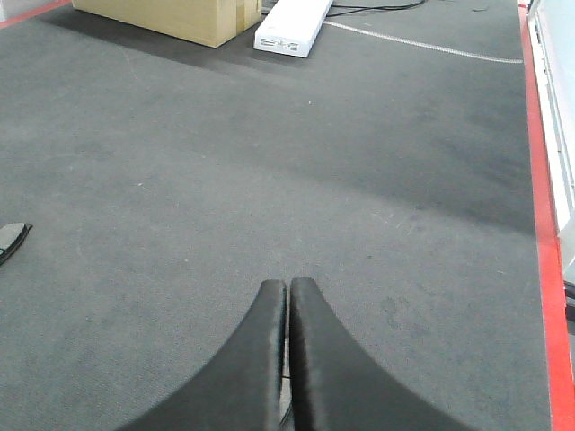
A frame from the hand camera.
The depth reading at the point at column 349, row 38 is 1.25m.
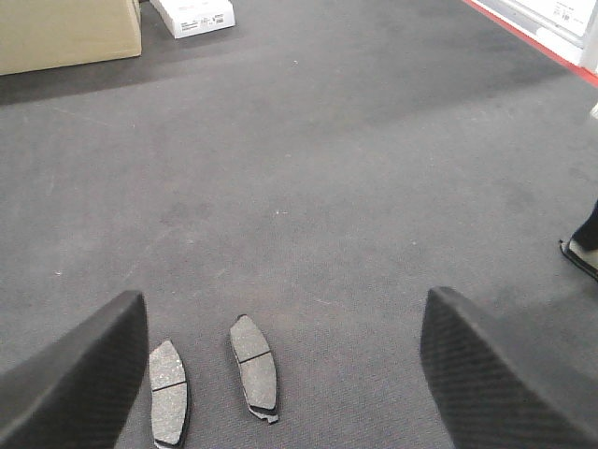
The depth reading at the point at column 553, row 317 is 0.49m.
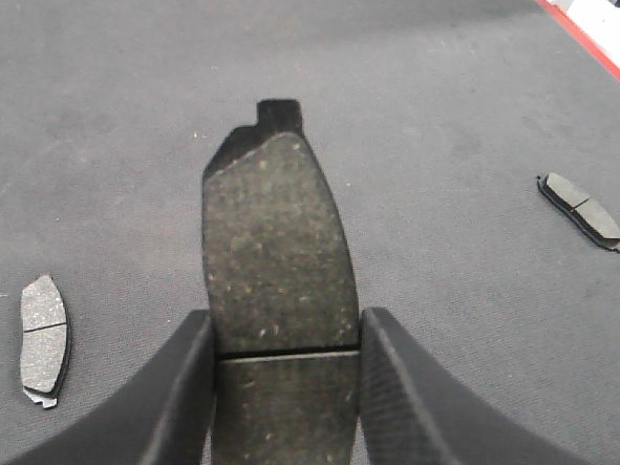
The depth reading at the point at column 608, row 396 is 0.47m.
